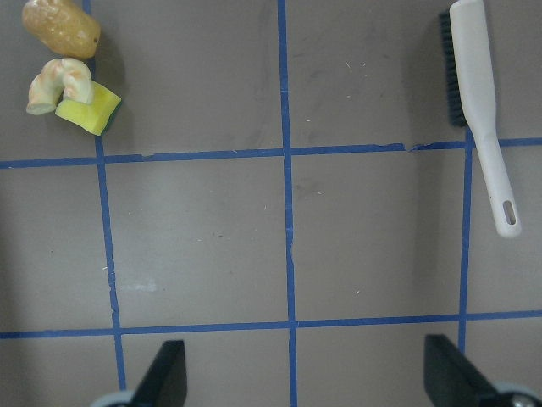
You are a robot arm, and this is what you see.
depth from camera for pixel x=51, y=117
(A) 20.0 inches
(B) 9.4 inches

(A) 20.0 inches

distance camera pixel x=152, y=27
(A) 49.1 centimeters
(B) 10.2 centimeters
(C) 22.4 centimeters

(A) 49.1 centimeters

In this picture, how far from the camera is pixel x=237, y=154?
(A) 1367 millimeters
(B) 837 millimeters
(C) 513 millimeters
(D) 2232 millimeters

(C) 513 millimeters

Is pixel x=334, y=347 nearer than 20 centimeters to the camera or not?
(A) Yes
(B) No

(B) No

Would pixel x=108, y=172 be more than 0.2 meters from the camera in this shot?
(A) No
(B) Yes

(B) Yes

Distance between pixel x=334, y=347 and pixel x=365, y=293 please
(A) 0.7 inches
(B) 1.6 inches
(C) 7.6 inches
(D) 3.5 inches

(D) 3.5 inches

